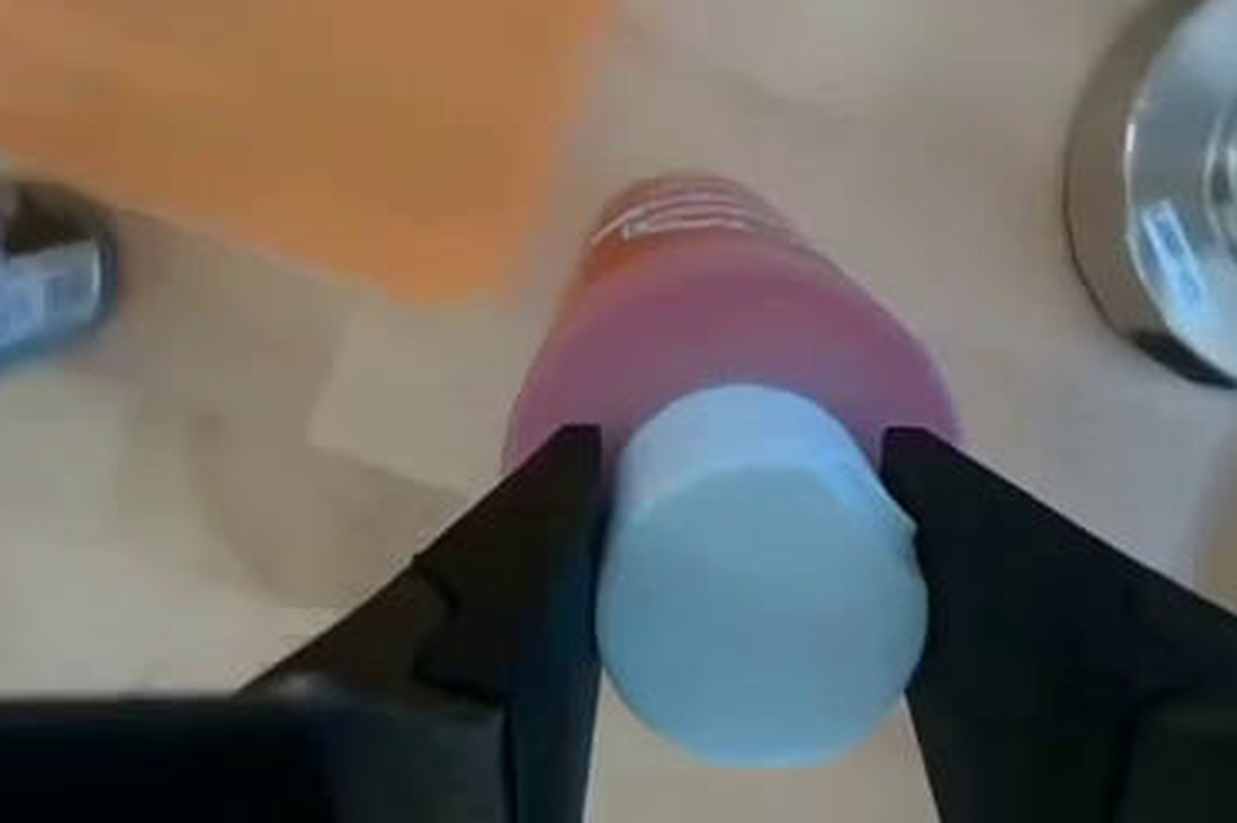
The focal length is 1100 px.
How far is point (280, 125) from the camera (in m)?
0.305
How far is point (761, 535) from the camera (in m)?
0.086
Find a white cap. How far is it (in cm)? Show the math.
Pixel: (764, 582)
Opposite edges: (763, 387), (763, 764)
Apparent size = 764 - 387 = 377 px
Physical size ≈ 3.2 cm
Depth = focal length · physical size / apparent size = 1100 · 3.2 / 377 = 9.3 cm
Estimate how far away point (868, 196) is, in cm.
32.4
